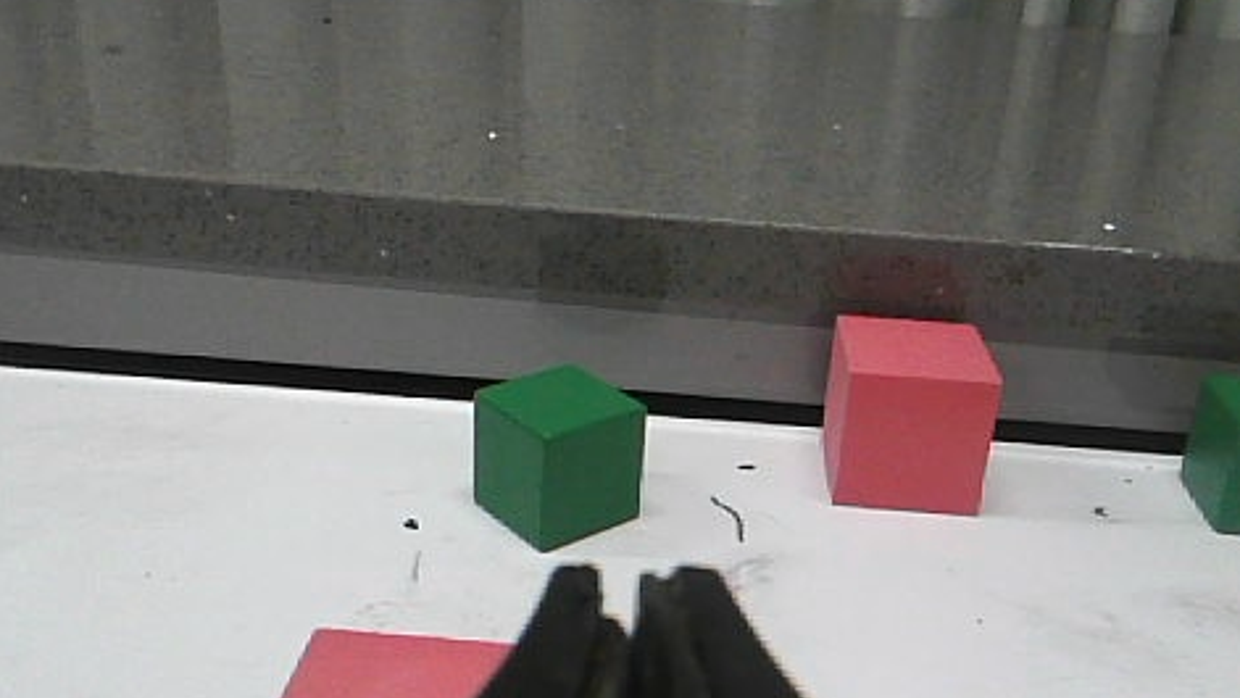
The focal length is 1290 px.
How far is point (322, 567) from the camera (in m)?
0.460
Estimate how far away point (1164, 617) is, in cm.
46.7
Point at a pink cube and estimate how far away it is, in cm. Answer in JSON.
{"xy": [914, 385], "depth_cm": 49.9}
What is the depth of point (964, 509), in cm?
52.1
